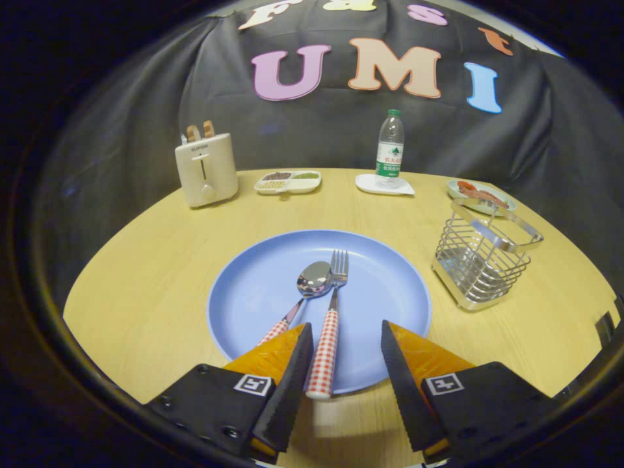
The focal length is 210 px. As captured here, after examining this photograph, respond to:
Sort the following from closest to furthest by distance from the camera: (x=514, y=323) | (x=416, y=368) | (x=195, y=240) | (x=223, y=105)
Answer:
(x=416, y=368) → (x=514, y=323) → (x=195, y=240) → (x=223, y=105)

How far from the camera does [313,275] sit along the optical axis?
227mm

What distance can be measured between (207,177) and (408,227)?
16.95 inches

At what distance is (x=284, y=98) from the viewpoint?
62.6cm

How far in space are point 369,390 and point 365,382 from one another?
19 mm

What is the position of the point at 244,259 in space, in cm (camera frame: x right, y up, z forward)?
(-8.1, -3.3, 24.0)

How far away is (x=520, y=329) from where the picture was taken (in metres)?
0.122

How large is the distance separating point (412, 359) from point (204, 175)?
495 millimetres

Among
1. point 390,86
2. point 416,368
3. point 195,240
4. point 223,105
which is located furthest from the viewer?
point 223,105

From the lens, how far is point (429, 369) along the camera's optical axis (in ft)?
0.220

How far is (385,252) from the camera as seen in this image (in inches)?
9.36

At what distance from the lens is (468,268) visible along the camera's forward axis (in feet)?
0.550

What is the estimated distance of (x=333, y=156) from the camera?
0.737 m

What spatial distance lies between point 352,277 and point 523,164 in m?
0.981

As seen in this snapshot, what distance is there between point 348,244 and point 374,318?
0.115 m

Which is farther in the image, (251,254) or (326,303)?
(251,254)

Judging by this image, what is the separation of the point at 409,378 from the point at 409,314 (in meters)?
0.117

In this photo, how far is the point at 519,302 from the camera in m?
0.154

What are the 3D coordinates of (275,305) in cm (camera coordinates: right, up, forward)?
(-3.9, -8.1, 20.4)

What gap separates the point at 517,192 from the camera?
599mm

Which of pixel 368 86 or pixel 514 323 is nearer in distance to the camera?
pixel 514 323

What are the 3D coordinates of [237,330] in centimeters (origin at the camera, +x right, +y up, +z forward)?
(-7.5, -10.1, 17.4)

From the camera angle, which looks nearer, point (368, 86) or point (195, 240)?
point (195, 240)
